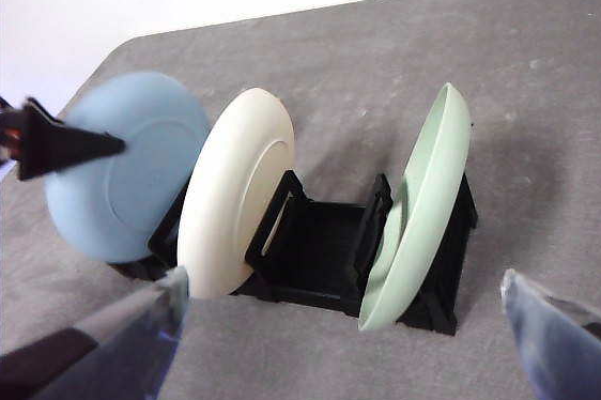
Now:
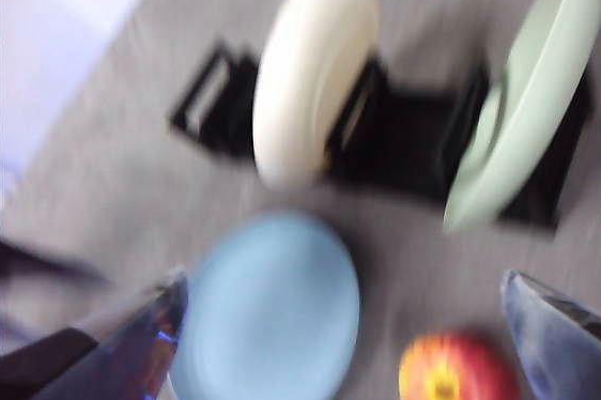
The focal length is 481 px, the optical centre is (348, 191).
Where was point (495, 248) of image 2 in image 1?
[402, 350]
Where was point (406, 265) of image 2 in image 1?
[322, 371]
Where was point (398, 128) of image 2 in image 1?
[314, 239]
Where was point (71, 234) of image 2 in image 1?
out of view
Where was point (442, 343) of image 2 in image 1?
out of view
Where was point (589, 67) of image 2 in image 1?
[471, 189]
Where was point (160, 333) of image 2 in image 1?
on the gripper
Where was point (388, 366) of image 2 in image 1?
out of view
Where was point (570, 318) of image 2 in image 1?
on the gripper
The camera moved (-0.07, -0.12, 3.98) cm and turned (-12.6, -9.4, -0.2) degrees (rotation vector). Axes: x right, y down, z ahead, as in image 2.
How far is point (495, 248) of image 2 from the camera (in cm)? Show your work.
In image 1: (402, 350)
Lens distortion: small
With the camera's turn undone = (402, 350) rotated by (12.6, 9.4, 0.2) degrees = (480, 242)
Shift in x = 480 − 495 = -15 px
Pixels from centre = 480 − 348 = 132 px
Depth = (focal length × move right − pixels from centre × move ahead) ÷ shift = (481 × (-0.07) − 132 × 3.98) ÷ (-15) = (-33.67 − 525.36) ÷ (-15) = -559.03 ÷ (-15) = 37.3 cm
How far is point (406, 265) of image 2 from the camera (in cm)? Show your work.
In image 1: (322, 371)
Lens distortion: small
With the camera's turn undone = (322, 371) rotated by (12.6, 9.4, 0.2) degrees = (400, 258)
Shift in y = 258 − 265 = -7 px, too small to triangulate
Depth ≈ 40.1 cm
